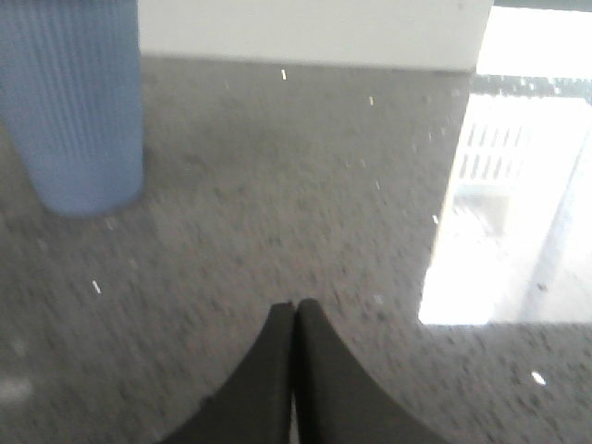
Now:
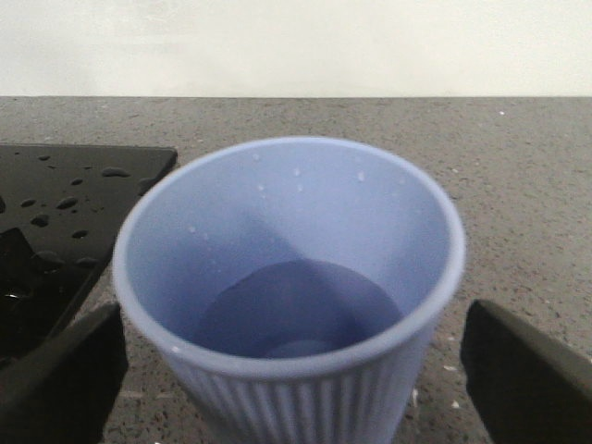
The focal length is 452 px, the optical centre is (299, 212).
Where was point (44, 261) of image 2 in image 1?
out of view
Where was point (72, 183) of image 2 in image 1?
out of view
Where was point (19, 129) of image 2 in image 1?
out of view
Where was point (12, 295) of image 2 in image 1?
out of view
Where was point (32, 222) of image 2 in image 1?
out of view
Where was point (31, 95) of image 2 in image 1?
out of view
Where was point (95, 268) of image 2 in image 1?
out of view
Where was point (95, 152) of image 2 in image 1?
out of view
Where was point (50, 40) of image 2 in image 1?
out of view
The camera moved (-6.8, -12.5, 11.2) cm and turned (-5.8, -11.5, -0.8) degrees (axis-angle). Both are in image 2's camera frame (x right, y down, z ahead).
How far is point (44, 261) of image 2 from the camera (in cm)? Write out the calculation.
Same point in image 1: out of view, so can't triangulate
Depth by eye ~ 25.2 cm
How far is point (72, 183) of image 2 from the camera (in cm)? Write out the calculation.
Same point in image 1: out of view, so can't triangulate
Depth by eye ~ 31.2 cm
